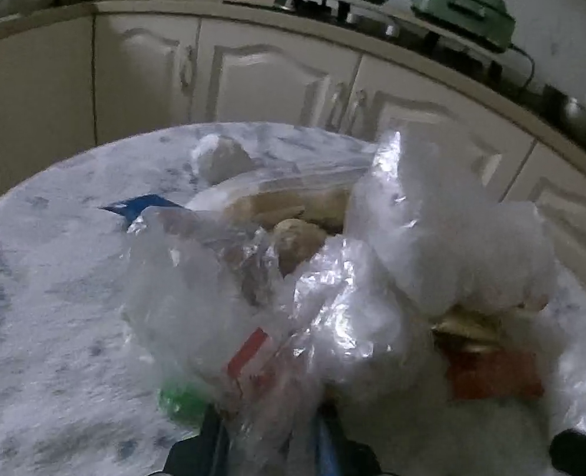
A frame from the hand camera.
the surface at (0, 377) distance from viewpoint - 12.2 cm
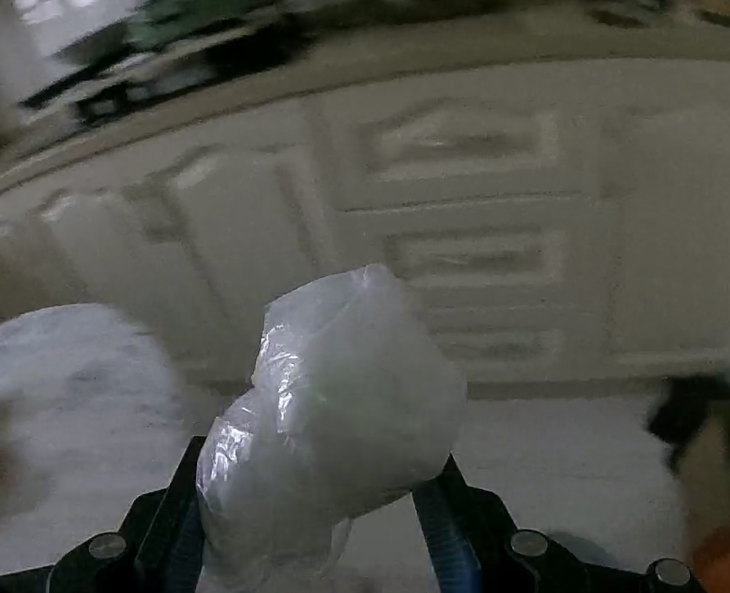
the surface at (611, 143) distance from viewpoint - 67.1 cm
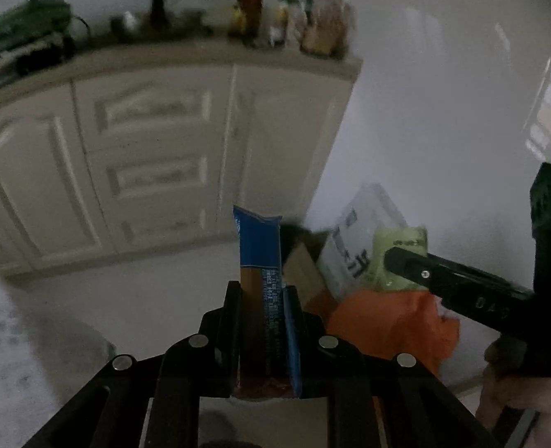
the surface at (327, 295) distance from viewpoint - 87.3 cm
